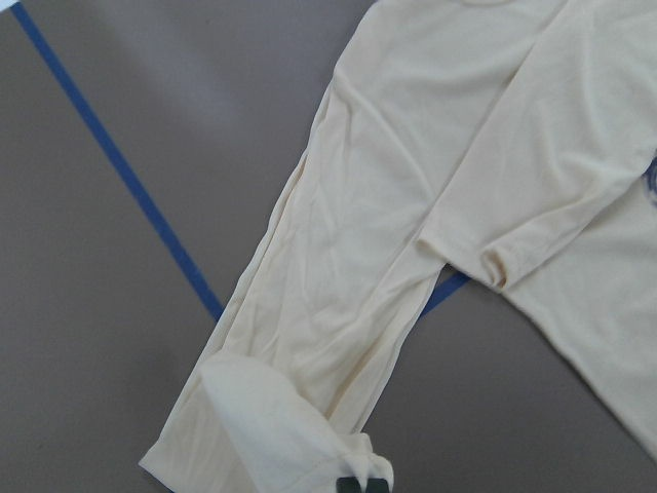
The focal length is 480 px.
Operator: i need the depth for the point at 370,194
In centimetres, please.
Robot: around 34.2 centimetres
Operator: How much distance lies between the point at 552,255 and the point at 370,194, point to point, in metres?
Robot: around 0.132 metres
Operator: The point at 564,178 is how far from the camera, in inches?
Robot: around 13.5 inches
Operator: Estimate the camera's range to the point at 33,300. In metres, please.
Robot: around 0.329 metres
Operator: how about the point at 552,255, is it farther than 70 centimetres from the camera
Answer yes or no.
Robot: no
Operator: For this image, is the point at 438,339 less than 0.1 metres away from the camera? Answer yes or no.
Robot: no
